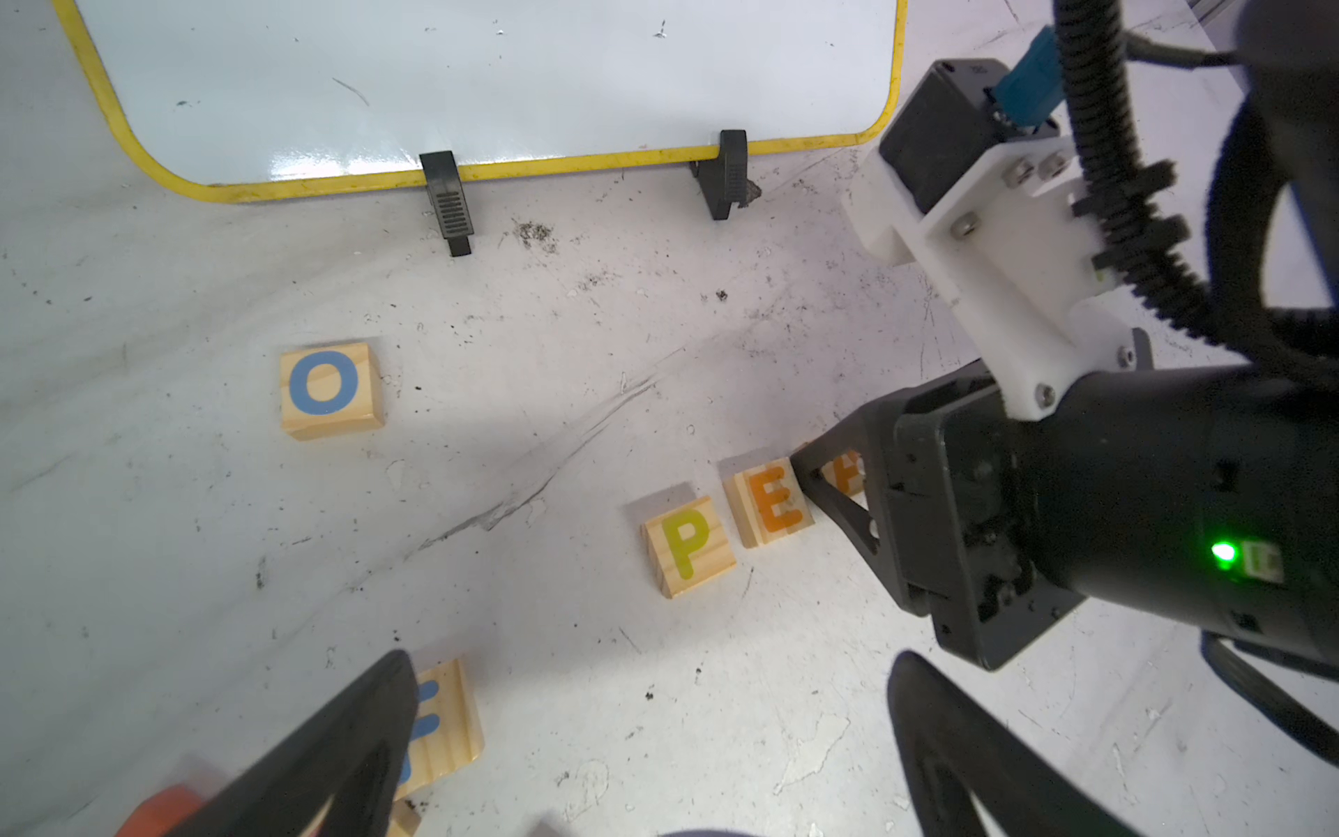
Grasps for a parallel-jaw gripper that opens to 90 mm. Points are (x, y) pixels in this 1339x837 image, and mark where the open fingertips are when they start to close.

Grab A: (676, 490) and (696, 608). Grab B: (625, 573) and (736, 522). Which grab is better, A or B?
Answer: A

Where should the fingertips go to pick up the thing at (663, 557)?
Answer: [[663, 481], [701, 621]]

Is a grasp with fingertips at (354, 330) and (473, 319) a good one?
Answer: No

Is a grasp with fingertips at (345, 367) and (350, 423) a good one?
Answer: No

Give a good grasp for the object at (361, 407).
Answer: [[259, 407], [411, 386]]

